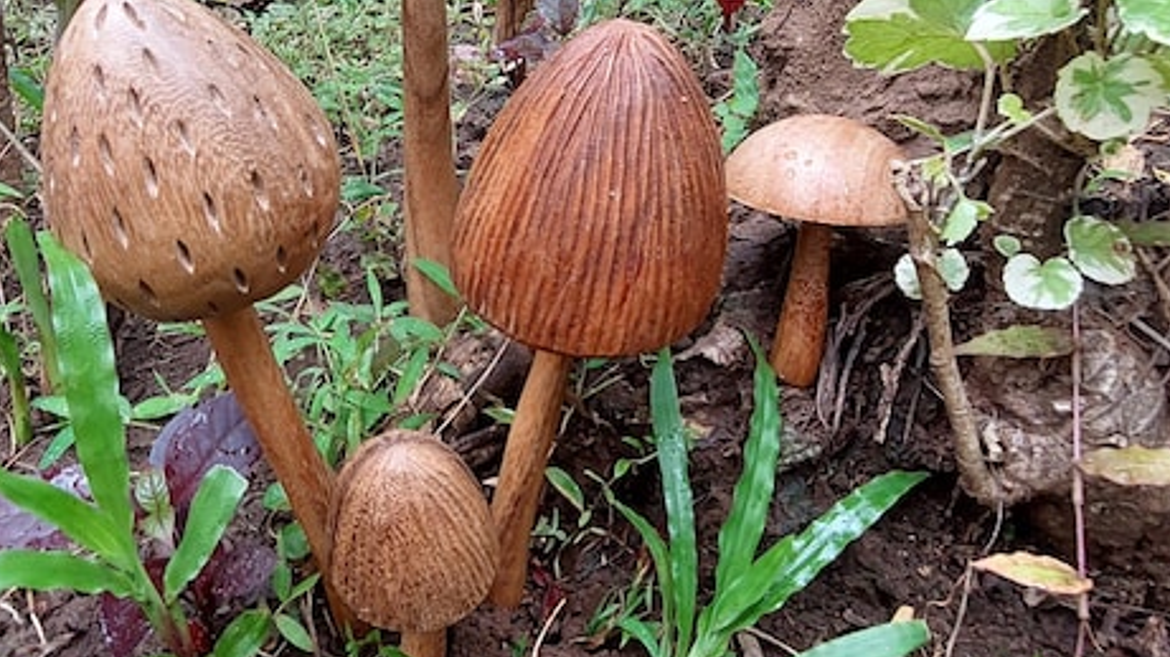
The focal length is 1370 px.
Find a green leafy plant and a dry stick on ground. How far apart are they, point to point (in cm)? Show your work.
Green leafy plant: at (1105, 6), depth: about 49.1 cm
Dry stick on ground: at (945, 343), depth: about 55.4 cm
Offset across the image: about 13.4 cm
Depth offset = 55.4 - 49.1 = 6.3 cm
Straight-line distance = sqrt(offset across the image^2 + depth offset^2) = sqrt(13.4^2 + 6.3^2) = 14.8 cm
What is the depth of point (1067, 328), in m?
0.590
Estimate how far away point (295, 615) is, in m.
0.575
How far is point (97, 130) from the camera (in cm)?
43.8
